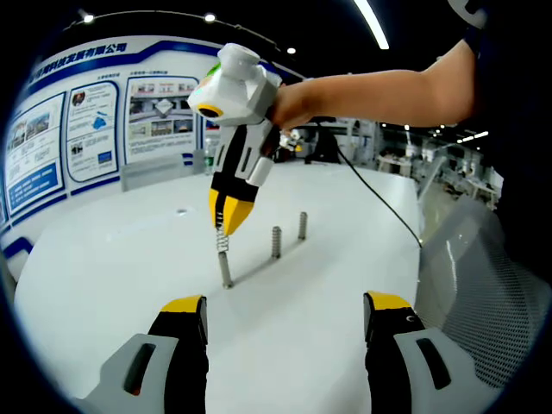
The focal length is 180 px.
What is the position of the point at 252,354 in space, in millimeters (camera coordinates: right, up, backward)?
(-30, -147, -144)

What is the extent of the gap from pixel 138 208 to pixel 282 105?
0.615 meters

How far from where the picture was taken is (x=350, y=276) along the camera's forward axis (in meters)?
0.262

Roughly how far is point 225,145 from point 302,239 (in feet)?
0.802

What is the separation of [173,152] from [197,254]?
6.835 ft

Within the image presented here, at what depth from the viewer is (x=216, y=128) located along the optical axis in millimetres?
2226

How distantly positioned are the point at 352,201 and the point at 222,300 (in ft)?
1.804

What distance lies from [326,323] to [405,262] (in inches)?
8.38

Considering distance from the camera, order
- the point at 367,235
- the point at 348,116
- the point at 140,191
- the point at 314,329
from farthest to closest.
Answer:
the point at 140,191
the point at 367,235
the point at 348,116
the point at 314,329

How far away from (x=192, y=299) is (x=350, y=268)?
0.257 m

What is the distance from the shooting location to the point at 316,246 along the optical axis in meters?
0.347

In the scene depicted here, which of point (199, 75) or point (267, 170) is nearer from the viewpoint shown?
point (267, 170)

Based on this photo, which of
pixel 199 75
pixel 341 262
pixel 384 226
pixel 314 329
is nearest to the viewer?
pixel 314 329

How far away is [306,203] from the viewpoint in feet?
1.897

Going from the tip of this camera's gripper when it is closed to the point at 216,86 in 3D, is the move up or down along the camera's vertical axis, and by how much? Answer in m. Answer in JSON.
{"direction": "up", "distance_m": 0.165}

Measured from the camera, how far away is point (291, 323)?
18.5 centimetres

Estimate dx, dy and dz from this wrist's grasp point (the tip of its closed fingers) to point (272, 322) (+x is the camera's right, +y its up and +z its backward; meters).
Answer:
(-0.013, -0.072, -0.071)

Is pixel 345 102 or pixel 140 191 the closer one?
pixel 345 102

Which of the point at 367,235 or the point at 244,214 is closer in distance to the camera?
the point at 244,214

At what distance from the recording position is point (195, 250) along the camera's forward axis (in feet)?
1.035

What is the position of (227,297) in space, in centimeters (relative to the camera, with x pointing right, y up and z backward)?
(-7.3, -11.5, -21.9)

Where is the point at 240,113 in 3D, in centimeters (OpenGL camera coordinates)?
(-3.8, 9.0, -14.8)

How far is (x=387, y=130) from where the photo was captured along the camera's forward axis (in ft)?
13.206

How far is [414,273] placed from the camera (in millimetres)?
250

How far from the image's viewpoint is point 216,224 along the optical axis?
20.9 cm

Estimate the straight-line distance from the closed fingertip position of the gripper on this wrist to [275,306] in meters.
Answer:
0.114

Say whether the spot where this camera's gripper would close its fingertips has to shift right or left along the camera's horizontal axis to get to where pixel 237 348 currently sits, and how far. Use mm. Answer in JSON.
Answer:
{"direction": "left", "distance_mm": 50}
